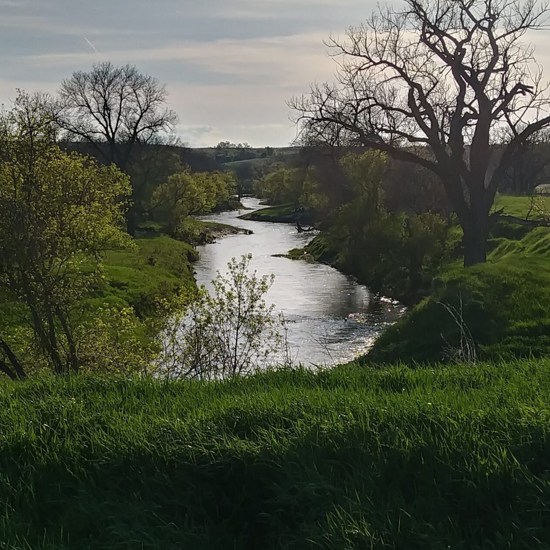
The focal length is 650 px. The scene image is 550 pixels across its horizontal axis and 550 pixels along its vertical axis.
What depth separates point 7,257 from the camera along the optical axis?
1577cm

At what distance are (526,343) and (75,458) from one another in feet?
49.9

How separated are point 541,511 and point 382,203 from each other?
147 feet

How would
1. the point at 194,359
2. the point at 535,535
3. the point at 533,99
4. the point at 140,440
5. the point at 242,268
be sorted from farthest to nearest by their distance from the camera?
the point at 533,99, the point at 242,268, the point at 194,359, the point at 140,440, the point at 535,535

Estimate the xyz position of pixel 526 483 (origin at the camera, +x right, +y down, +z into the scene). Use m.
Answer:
(1.93, 1.60, 5.09)

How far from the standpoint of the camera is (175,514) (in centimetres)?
526

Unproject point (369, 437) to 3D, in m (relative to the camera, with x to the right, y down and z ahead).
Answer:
(0.82, 1.40, 5.73)

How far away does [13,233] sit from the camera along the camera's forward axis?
15.6m

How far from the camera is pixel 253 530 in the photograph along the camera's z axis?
521 cm

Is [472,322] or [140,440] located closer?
[140,440]

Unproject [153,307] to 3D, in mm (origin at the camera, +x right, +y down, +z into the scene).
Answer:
(-6421, 1712, 34455)

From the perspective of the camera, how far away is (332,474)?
17.6 ft

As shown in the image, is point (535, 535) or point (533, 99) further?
point (533, 99)

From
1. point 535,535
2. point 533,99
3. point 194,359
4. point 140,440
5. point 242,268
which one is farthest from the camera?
point 533,99

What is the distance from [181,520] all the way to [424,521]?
1.89 meters

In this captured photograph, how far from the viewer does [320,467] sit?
216 inches

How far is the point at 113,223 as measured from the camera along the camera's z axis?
2053 centimetres

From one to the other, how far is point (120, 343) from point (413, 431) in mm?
13095

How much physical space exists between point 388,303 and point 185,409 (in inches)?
1192

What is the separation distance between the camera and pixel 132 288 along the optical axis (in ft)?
121

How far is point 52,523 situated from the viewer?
17.1 feet

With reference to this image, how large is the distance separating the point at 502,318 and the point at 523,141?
9127mm

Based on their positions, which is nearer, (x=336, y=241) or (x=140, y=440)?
(x=140, y=440)
